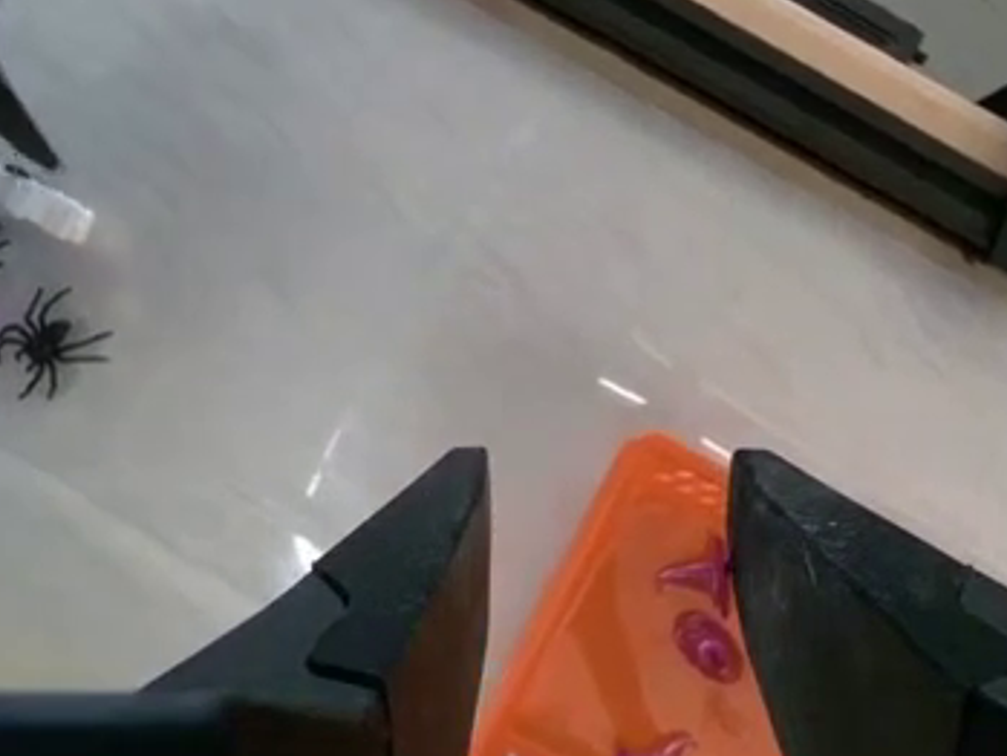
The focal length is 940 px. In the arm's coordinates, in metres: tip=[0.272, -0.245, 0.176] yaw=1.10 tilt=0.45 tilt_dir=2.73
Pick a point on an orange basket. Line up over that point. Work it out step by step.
Orange basket: pixel (618, 667)
Where the gripper would land: (595, 454)
Error right in the image: about 0.007 m
Error up in the image: about -0.063 m
Image right, in the arm's axes = (cos(yaw), sin(yaw)) = (cos(1.10), sin(1.10)) = (0.454, 0.891)
Image up, in the arm's axes = (-sin(yaw), cos(yaw)) = (-0.891, 0.454)
Move = error right * image right + error up * image up = 0.007 * (0.454, 0.891) + (-0.063) * (-0.891, 0.454) = (0.059, -0.022) m
New position = tip + move = (0.272, -0.245) + (0.059, -0.022) = (0.331, -0.267) m
Distance to move = sqrt(0.059^2 + (-0.022)^2) = 0.063 m
Lined up to begin with (within 0.02 m)? 0.063 >= 0.02, so no
